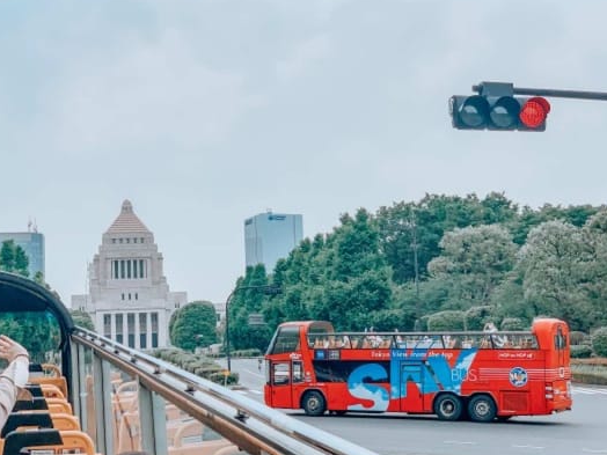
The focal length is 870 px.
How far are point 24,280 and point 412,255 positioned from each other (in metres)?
71.1

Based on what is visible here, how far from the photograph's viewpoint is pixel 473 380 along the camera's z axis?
82.4 feet

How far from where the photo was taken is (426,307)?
6092 cm

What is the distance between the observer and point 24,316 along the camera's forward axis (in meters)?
9.85

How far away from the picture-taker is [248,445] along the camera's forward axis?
7.46ft

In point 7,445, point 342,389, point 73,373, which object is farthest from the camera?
point 342,389

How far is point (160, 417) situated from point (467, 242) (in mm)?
58056

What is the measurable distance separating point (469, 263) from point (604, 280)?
1591 cm

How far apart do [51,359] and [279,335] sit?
17.5m

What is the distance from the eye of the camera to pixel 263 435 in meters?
2.17

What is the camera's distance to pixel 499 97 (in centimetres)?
965

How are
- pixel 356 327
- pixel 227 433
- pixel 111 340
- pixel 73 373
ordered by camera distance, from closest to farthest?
1. pixel 227 433
2. pixel 111 340
3. pixel 73 373
4. pixel 356 327

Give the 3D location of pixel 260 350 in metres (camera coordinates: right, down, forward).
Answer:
(-3.85, 10.91, 77.49)

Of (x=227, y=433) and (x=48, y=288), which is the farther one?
(x=48, y=288)

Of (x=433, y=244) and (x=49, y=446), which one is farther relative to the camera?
(x=433, y=244)

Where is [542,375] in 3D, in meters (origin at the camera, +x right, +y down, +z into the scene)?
(6.64, 4.11, 24.02)

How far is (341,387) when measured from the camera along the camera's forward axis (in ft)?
87.7

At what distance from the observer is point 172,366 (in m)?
3.54

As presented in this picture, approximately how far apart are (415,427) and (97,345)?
769 inches

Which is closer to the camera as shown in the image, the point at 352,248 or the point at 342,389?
the point at 342,389

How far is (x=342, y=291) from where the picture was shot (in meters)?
55.4

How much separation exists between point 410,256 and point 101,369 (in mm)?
74227

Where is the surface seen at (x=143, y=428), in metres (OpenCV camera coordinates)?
(-0.70, 0.88, 3.83)
